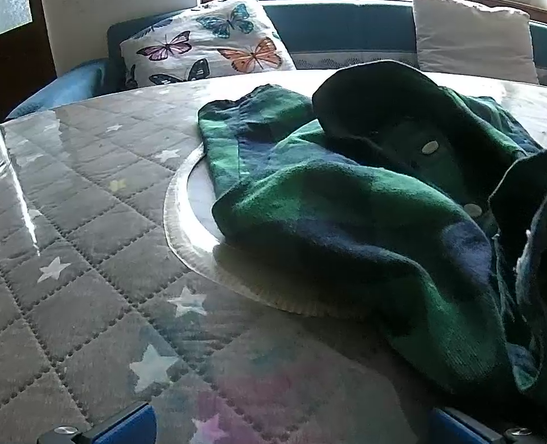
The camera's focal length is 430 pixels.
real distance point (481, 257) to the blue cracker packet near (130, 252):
blue cracker packet not found
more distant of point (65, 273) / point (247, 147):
point (247, 147)
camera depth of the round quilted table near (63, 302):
8.9 inches
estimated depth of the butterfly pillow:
61.0 inches
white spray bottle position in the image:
no white spray bottle visible
